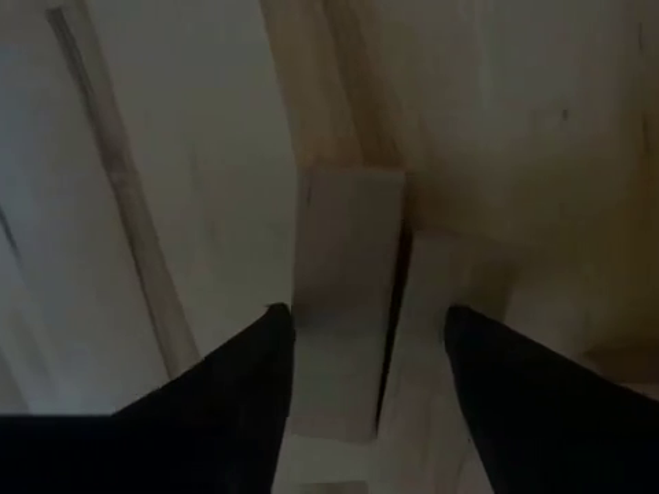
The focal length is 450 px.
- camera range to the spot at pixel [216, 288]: 12.7cm
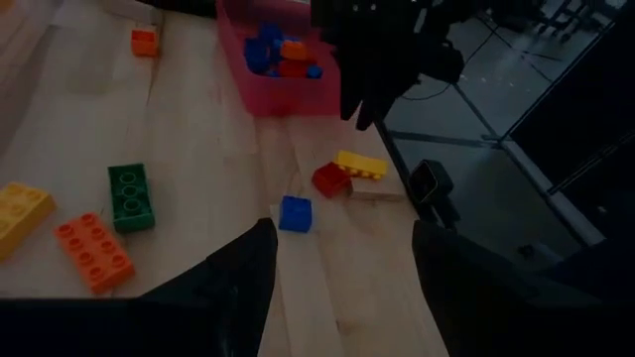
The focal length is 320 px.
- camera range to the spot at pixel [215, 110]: 43.6cm
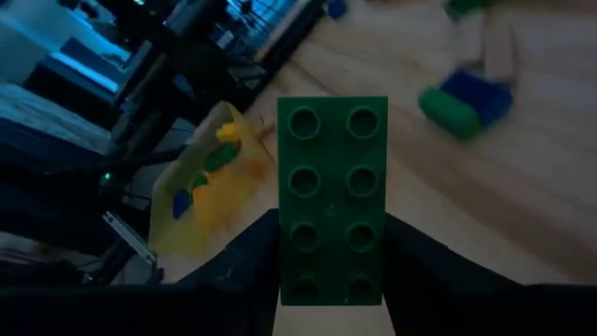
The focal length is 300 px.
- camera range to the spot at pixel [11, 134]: 329.8cm
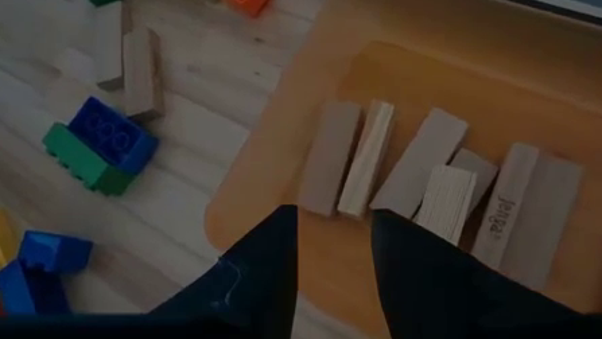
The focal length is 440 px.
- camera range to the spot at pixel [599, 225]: 24.7cm
